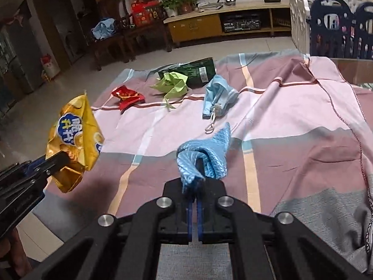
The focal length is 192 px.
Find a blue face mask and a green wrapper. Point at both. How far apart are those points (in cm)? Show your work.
Blue face mask: pixel (217, 97), depth ≈ 35.3 cm
Green wrapper: pixel (172, 83), depth ≈ 43.7 cm
Difference in the image plane ≈ 10.1 cm
Depth difference = 43.7 - 35.3 = 8.4 cm
Total distance = sqrt(difference in the image plane^2 + depth difference^2) = sqrt(10.1^2 + 8.4^2) = 13.1 cm
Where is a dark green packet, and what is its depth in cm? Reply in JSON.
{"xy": [194, 70], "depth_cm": 44.4}
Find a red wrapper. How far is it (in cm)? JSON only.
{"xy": [125, 95], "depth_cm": 48.0}
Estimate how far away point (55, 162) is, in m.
0.17
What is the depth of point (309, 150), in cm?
23.7
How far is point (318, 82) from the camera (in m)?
0.35
